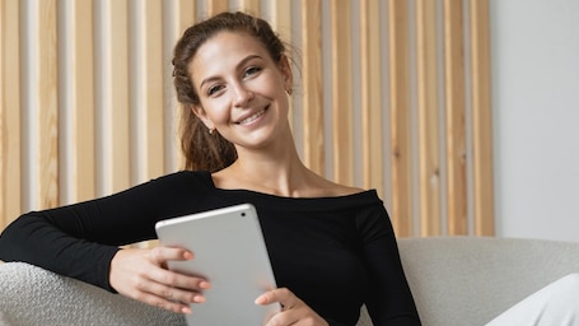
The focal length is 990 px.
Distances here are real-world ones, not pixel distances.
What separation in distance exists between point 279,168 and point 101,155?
642 mm

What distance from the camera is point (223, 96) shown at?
158 centimetres

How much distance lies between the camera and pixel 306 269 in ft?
4.84

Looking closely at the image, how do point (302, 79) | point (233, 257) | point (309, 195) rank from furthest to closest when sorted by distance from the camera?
1. point (302, 79)
2. point (309, 195)
3. point (233, 257)

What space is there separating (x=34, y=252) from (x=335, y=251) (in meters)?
0.46

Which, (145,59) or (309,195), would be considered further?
(145,59)

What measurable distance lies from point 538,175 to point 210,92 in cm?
161

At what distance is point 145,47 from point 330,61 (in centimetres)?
56

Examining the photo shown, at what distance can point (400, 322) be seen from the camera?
153 centimetres

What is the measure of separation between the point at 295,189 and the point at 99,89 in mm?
677

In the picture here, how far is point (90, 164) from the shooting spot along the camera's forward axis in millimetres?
2087

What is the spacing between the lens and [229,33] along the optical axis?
162cm

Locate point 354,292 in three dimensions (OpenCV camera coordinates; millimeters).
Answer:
(100, 199, 1525)

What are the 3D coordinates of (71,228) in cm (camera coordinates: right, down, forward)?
(-31, 9, 142)

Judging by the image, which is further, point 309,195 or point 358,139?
point 358,139

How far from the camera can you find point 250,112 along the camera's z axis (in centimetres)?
156

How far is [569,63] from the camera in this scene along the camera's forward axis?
298cm

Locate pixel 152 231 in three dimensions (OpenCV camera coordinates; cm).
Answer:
(-21, 10, 151)

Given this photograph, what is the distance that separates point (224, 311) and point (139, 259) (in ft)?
0.43

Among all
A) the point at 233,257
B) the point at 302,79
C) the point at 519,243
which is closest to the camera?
the point at 233,257

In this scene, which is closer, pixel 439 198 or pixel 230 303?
pixel 230 303

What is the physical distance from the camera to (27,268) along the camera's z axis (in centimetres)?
138

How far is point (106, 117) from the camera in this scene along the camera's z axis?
214 centimetres
